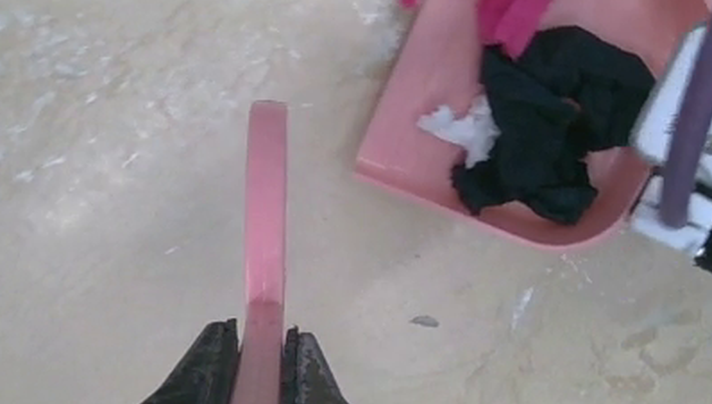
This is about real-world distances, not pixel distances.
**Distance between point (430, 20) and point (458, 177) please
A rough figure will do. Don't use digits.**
eight centimetres

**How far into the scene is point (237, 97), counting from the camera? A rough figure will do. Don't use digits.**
thirty-eight centimetres

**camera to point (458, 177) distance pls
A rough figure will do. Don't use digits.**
thirty-seven centimetres

